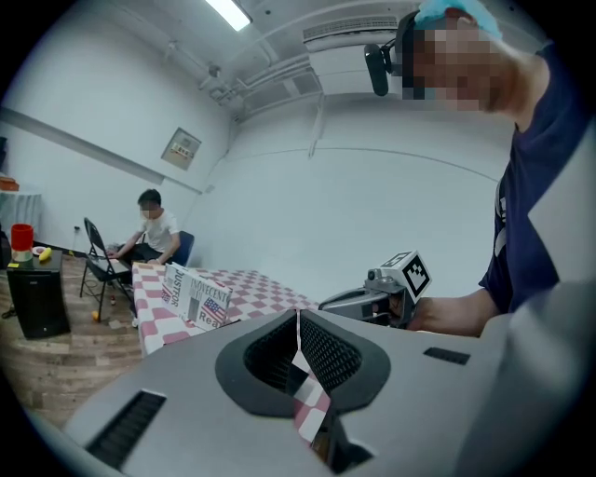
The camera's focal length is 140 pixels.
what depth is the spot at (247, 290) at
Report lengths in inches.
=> Around 32.4in.
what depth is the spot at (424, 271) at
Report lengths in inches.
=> Around 7.4in.
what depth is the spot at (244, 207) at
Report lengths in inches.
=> Around 61.4in.
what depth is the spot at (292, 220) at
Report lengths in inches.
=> Around 49.4in.
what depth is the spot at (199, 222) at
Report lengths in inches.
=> Around 76.3in.
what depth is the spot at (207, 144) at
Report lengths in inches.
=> Around 72.7in.
